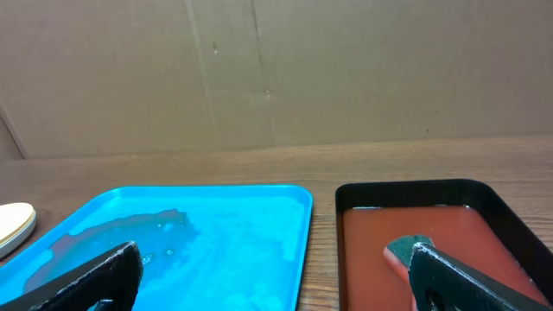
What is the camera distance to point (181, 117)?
0.691 meters

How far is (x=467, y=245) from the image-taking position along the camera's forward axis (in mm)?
310

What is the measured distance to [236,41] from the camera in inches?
23.10

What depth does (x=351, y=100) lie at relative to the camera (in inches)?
23.06

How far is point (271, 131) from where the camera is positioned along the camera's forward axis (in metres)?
0.655

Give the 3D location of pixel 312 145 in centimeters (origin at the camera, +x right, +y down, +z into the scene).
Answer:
(8.7, -2.0, 63.7)

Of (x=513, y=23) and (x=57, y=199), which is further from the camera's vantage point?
(x=57, y=199)

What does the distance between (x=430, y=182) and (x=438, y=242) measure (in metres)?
0.080

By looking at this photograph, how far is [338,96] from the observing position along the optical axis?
0.588 m

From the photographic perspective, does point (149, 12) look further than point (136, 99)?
No

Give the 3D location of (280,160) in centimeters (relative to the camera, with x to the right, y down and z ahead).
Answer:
(1.3, 1.3, 59.5)

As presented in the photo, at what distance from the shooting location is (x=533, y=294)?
0.251 meters

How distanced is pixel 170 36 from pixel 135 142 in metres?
0.307

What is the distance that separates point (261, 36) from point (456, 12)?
0.356m

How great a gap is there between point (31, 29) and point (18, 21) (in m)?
0.036

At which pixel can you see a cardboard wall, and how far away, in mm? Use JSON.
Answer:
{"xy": [276, 70], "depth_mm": 594}

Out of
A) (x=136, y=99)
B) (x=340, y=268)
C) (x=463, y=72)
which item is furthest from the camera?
(x=136, y=99)

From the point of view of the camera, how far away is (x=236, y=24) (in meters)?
0.574
